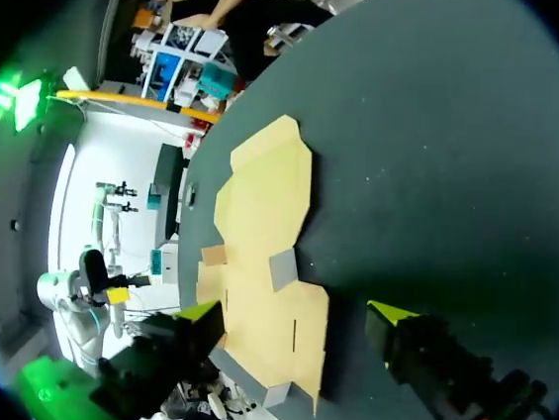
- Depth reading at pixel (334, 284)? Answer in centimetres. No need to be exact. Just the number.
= 18
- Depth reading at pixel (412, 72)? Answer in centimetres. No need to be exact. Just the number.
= 14
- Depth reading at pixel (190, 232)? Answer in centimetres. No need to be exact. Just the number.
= 63
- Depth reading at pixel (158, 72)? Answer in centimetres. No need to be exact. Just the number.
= 229
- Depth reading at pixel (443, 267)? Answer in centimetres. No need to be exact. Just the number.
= 11
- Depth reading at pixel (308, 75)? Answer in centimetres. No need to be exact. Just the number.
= 27
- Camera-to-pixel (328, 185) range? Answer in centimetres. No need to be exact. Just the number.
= 21
